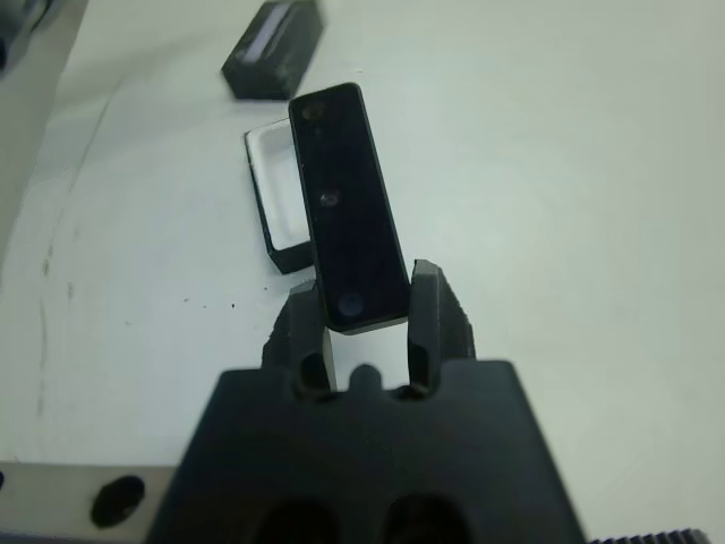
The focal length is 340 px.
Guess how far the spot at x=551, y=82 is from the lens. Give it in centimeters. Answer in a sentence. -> The spot at x=551, y=82 appears at a camera distance of 25.1 cm.
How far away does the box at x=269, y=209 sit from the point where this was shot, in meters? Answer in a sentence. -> The estimated depth of the box at x=269, y=209 from the camera is 0.199 m.
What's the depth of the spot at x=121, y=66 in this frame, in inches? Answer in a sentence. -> The spot at x=121, y=66 lies at roughly 13.3 in from the camera.
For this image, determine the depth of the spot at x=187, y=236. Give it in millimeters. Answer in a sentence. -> The spot at x=187, y=236 sits 226 mm from the camera.
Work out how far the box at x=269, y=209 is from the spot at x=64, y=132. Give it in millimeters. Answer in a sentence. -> The distance from the box at x=269, y=209 to the spot at x=64, y=132 is 259 mm.
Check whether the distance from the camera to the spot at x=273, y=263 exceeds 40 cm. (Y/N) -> N
